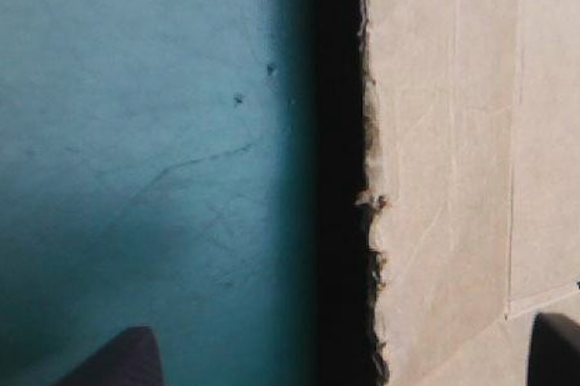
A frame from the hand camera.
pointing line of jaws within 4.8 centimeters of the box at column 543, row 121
No.
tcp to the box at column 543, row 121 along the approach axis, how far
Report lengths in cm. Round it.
About 15 centimeters along the axis.
